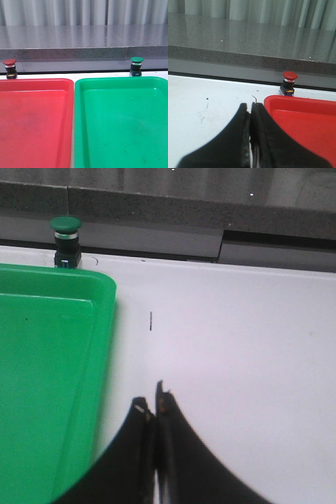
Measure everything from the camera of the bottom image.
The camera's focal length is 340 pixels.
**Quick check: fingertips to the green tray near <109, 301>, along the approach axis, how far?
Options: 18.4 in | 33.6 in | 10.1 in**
10.1 in

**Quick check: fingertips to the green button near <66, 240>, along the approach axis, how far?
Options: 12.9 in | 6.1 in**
12.9 in

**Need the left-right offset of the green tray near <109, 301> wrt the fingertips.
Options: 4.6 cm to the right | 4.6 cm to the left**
4.6 cm to the left

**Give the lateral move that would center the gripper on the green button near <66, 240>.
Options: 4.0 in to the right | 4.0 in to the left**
4.0 in to the left

